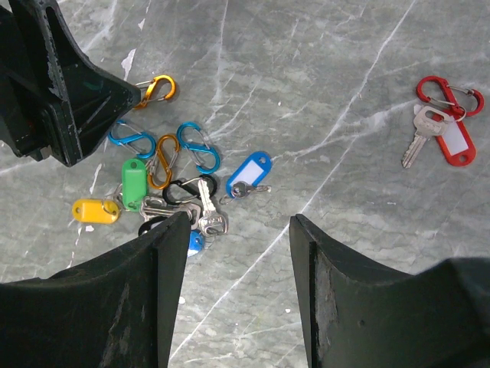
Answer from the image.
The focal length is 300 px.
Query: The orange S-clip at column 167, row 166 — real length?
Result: 0.051 m
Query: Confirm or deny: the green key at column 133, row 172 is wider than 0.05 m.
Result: no
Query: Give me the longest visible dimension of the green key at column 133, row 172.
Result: 0.048 m
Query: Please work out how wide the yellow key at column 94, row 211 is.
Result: 0.022 m
